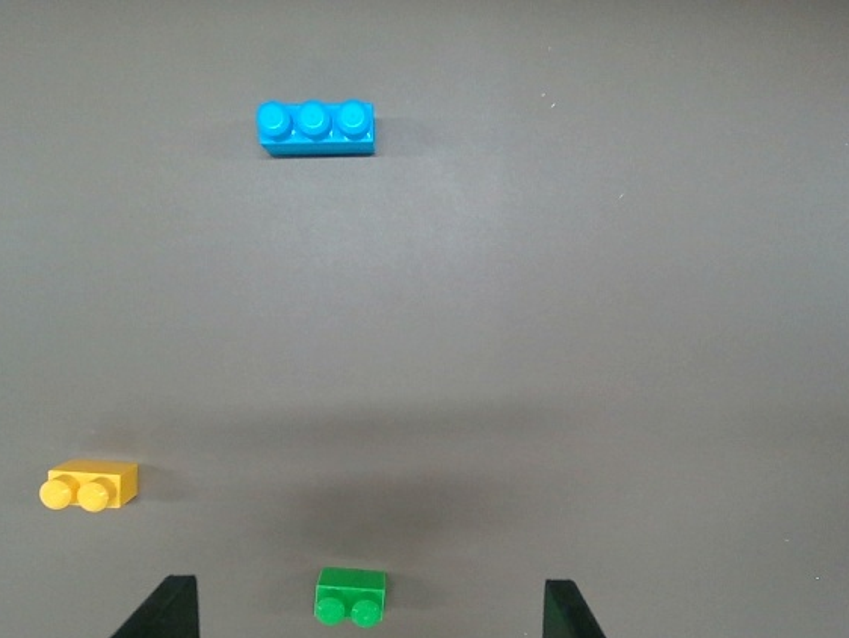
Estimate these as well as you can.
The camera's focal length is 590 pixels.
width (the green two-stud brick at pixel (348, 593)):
6.1cm
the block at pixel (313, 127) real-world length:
9.2cm
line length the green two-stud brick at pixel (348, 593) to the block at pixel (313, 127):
40.1cm
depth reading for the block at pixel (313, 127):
46.2cm
